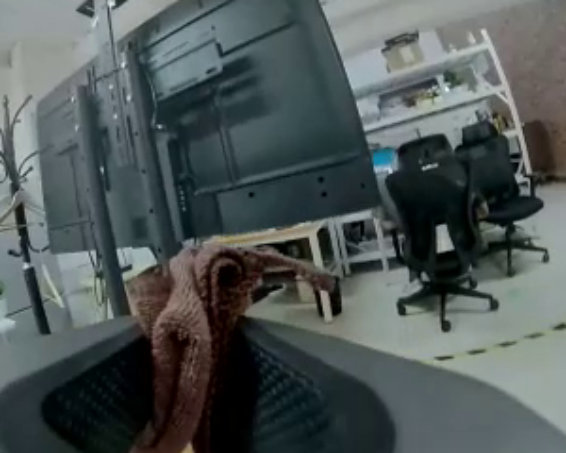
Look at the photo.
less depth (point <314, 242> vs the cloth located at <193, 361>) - the cloth located at <193, 361>
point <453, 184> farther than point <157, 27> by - 3.2 ft
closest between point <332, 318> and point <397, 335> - point <397, 335>
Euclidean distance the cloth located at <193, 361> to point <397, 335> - 6.7 ft
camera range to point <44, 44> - 5.8 ft
